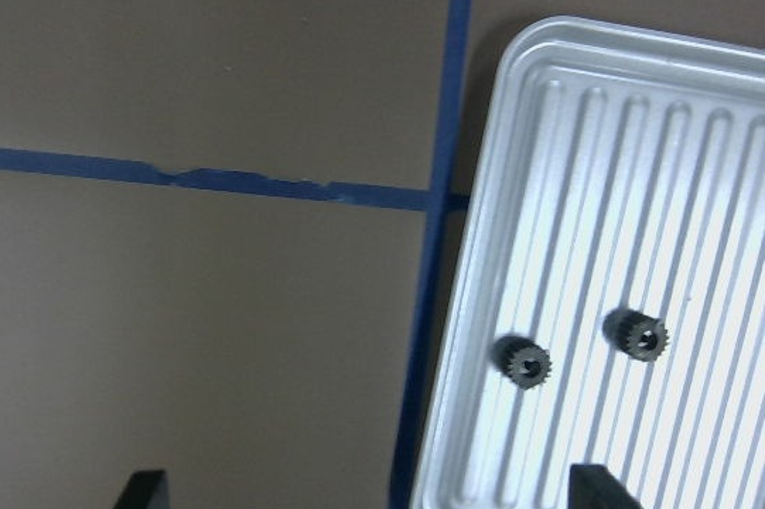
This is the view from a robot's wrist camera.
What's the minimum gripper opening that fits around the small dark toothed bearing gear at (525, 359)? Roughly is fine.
24 millimetres
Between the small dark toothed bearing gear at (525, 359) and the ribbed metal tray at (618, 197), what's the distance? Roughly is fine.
89 millimetres
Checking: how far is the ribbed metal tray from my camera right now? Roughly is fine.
312 millimetres
